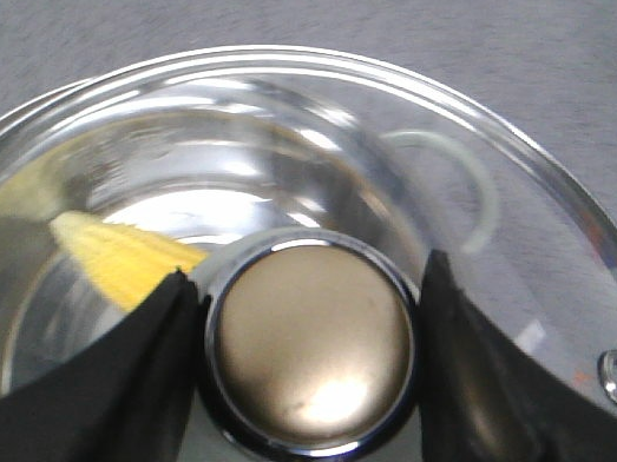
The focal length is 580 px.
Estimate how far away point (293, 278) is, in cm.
11.0
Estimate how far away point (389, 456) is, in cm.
10.8
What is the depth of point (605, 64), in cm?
48.3
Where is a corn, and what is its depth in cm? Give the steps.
Location: (124, 258)
Opposite edges: (105, 295), (133, 226)
Size in the image = sqrt((133 - 105)^2 + (295 - 226)^2) = 74 px
Actual size ≈ 3.5 cm
Distance = focal length * actual size / size in the image = 580 * 3.5 / 74 = 27.4 cm
